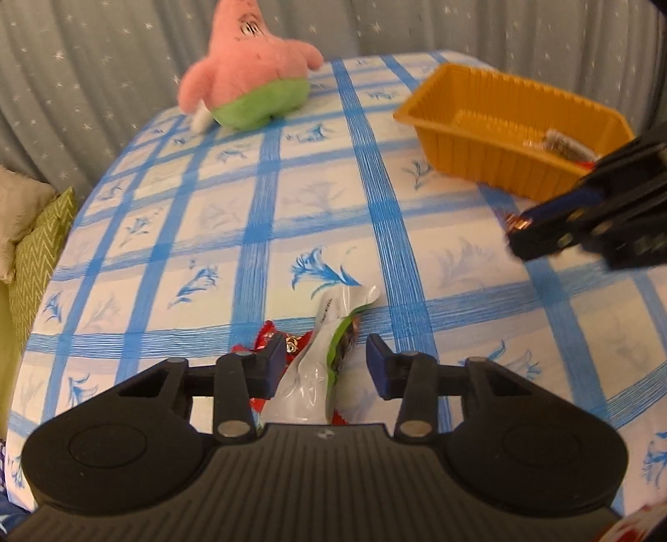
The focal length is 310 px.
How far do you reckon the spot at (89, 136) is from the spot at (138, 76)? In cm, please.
~27.1 cm.
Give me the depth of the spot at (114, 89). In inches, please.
~24.1 in.
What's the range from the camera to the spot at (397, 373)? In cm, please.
~9.6 cm.
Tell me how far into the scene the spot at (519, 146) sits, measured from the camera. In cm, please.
~20.1 cm.
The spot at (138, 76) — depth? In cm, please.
~60.4 cm.
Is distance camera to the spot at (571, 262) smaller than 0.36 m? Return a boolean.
True
